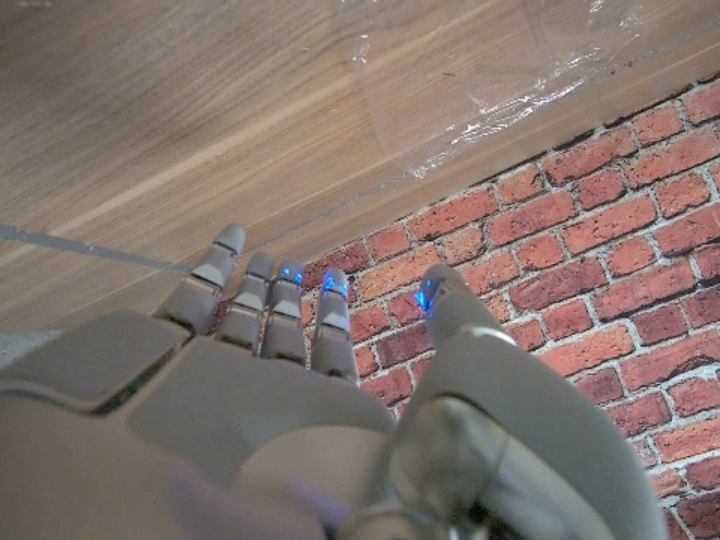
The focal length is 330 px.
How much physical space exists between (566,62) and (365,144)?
0.773 feet

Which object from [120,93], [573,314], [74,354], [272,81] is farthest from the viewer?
[573,314]

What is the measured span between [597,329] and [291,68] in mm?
760

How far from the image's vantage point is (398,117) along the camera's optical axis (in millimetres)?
345

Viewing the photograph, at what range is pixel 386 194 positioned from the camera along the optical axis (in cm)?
55.5

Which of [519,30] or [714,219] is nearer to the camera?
[519,30]

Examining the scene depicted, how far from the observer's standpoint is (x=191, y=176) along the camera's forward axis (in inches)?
10.68

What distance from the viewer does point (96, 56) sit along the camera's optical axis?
0.15 m

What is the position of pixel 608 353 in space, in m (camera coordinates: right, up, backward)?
(0.484, -0.154, -0.725)

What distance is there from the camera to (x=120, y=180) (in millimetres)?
236

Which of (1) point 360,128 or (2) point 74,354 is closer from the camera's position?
(2) point 74,354

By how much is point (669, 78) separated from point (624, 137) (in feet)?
0.37

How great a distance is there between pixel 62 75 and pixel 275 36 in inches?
4.39

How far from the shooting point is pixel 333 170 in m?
0.38

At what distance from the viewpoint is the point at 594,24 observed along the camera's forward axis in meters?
0.36

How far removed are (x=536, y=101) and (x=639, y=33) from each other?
107mm

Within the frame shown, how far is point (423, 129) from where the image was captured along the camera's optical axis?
39.6 centimetres

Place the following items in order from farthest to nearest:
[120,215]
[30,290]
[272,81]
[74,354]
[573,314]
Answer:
[573,314] > [30,290] > [120,215] > [272,81] > [74,354]

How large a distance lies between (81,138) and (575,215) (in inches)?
32.67

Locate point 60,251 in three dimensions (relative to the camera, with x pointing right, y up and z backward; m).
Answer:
(-0.279, 0.016, -0.279)

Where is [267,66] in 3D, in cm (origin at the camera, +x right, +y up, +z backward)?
(-6.0, 11.9, -20.9)

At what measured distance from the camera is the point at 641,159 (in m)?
0.76
